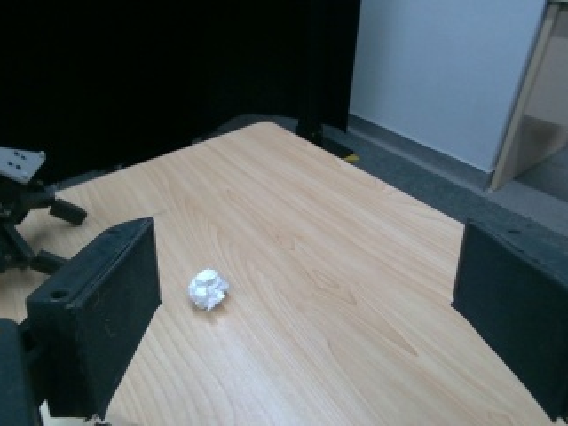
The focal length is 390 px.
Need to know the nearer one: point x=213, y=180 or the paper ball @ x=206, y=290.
The paper ball @ x=206, y=290 is closer to the camera.
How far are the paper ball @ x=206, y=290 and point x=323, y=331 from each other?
roughly 0.117 metres
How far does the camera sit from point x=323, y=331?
Point x=323, y=331 sits about 0.356 metres away.
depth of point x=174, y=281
Roughly 0.413 metres from the viewpoint.
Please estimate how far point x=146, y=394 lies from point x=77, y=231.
They're about 0.263 metres apart.
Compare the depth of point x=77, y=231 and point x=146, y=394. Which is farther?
The more distant is point x=77, y=231.
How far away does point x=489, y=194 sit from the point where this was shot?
Looks like 1.581 metres.
